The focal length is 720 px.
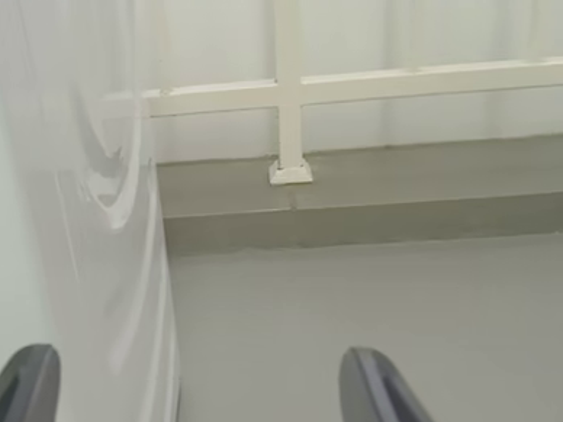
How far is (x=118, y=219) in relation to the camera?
1.728 feet

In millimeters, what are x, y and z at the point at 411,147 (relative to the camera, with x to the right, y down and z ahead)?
(230, -113, 1383)

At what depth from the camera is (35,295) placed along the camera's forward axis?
0.336 metres

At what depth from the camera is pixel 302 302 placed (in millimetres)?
1049

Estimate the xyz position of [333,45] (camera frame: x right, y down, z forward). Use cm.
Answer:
(7.8, -27.0, 125.4)

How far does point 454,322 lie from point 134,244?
1.802 ft

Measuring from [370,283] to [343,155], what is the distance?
0.342 metres

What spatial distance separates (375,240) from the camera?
121.0 cm

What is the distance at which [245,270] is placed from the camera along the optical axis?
114.0cm

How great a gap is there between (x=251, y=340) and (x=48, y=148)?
644 millimetres

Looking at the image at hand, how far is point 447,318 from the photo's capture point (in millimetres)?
1003

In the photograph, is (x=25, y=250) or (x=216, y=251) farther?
(x=216, y=251)

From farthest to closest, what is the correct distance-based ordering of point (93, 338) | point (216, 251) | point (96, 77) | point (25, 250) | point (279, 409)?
point (216, 251)
point (279, 409)
point (96, 77)
point (93, 338)
point (25, 250)

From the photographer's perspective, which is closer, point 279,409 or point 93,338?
point 93,338

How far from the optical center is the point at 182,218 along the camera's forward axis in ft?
3.821

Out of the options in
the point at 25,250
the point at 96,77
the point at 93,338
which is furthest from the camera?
the point at 96,77

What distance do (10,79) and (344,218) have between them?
2.966 ft

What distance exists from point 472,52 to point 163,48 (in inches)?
20.16

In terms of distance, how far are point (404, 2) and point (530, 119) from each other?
333mm

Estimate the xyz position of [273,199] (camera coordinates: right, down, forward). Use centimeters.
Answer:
(-1.8, -1.8, 121.3)

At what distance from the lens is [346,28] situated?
1.248 meters

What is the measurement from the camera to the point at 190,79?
124.5cm
